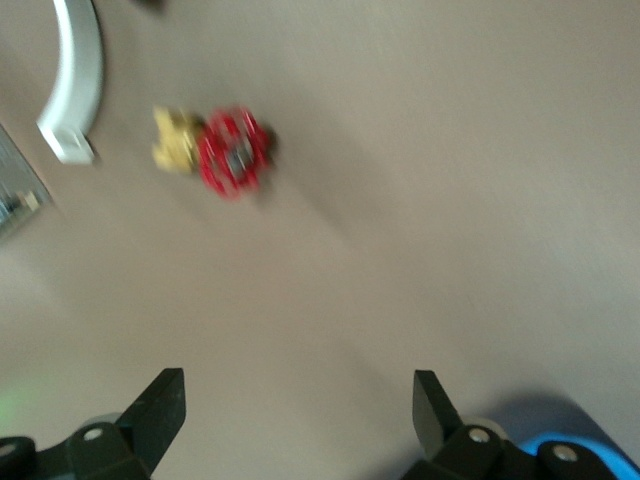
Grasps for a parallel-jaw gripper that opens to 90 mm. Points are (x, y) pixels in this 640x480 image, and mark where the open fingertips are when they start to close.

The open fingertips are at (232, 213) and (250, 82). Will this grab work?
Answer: Yes

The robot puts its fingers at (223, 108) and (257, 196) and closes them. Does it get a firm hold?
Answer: Yes

